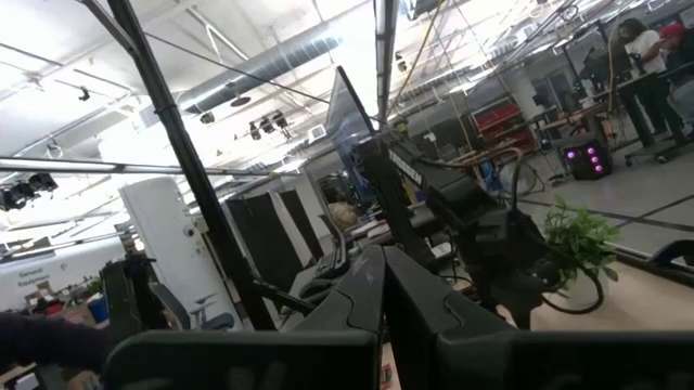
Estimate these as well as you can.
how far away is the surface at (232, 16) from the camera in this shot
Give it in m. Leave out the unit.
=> 3.04
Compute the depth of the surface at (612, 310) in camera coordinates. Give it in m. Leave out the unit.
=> 0.53
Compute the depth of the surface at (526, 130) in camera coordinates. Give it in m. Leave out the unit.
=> 4.28
